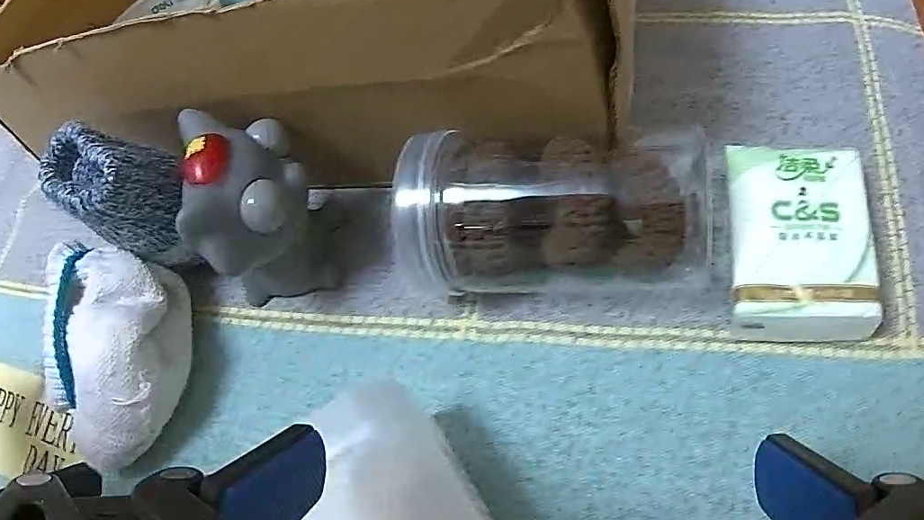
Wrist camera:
Prompt: To put the white cloth at 122,368 dead centre, is aiming the camera a bit more to the left the correct fix?
a) no
b) yes
Response: b

Prompt: To set a cup down right next to the white cloth at 122,368, which side of the image should it go on, right or left?
a) left
b) right
Response: a

